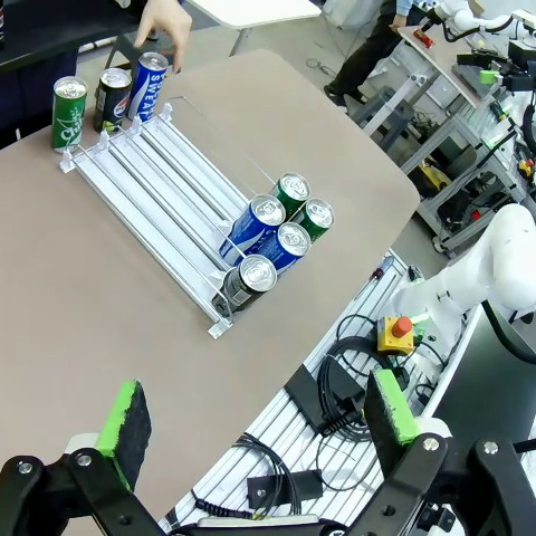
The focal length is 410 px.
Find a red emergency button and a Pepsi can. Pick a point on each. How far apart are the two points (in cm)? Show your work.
Red emergency button: pixel (401, 328), depth ≈ 80.4 cm
Pepsi can: pixel (289, 242), depth ≈ 53.9 cm
Gap in the image plane ≈ 33.0 cm
Depth gap = 80.4 - 53.9 = 26.5 cm
Straight-line distance = sqrt(gap in the image plane^2 + depth gap^2) = sqrt(33.0^2 + 26.5^2) = 42.3 cm
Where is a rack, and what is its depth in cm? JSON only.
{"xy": [171, 195], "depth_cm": 66.7}
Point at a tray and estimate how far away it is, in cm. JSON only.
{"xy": [44, 28], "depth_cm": 55.2}
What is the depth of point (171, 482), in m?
0.49
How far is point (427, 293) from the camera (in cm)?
86.5
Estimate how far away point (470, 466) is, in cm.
8.4
